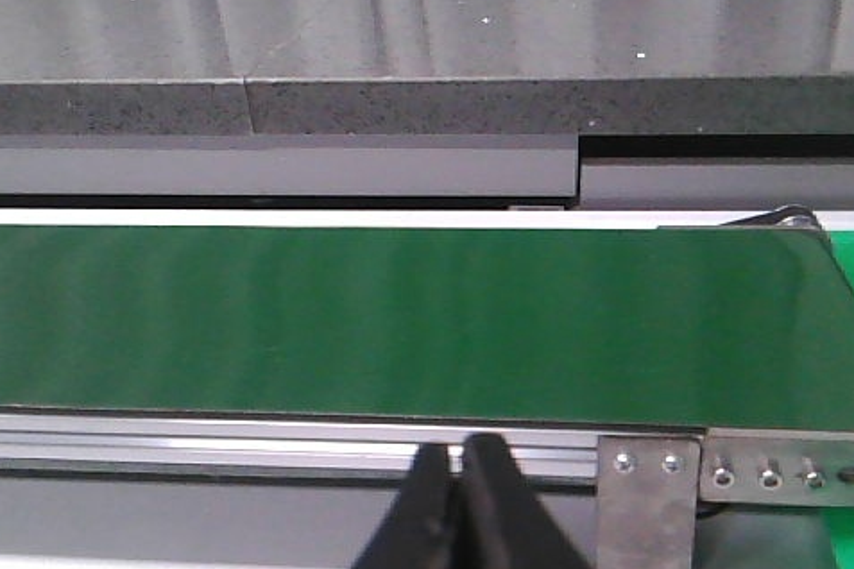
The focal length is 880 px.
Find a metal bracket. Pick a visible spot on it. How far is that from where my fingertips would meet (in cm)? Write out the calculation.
Where the fingertips would meet: pixel (475, 507), depth ≈ 11.7 cm
Metal bracket: pixel (647, 473), depth ≈ 29.8 cm
Forward = object depth - fingertip depth = 29.8 - 11.7 = 18.1 cm
Right of the fingertips ≈ 6.3 cm
Down from the fingertips ≈ 3.8 cm
Distance = √(forward² + right² + down²) = √(18.1² + 6.3² + 3.8²) = 19.5 cm
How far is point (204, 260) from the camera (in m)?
0.41
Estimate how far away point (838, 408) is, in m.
0.30
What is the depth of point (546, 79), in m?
0.57
